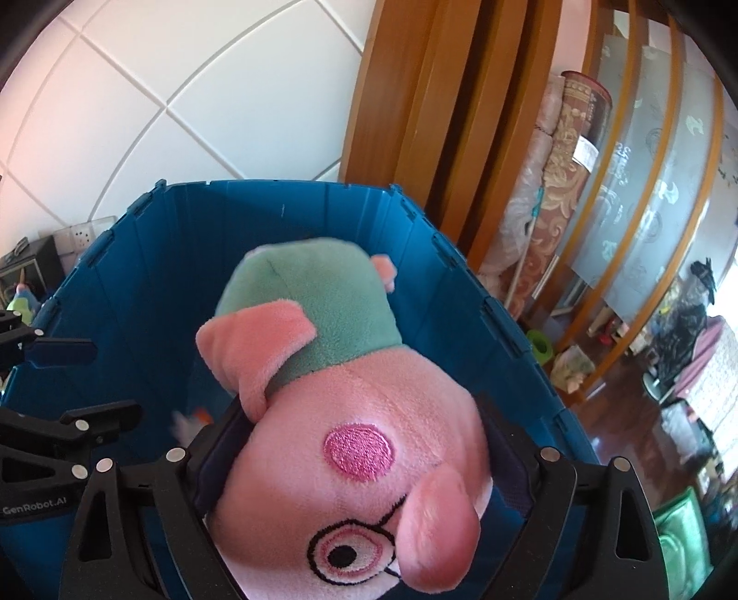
In this picture, how far from the camera is the spot at column 389, row 549 in cm? Leave out the unit.
6.1
In this picture, how far from the camera is the spot at column 535, row 266 in cm? Leave out the unit.
86.1
In this picture, how far from the camera is the spot at column 554, row 215 in cm? Leave out the unit.
74.2
In this picture, how far from the camera is the spot at column 455, row 196 in cm? Leave out the unit.
64.7
In this picture, how far from the camera is the spot at column 359, row 469 in cm? Leave out the unit.
7.1
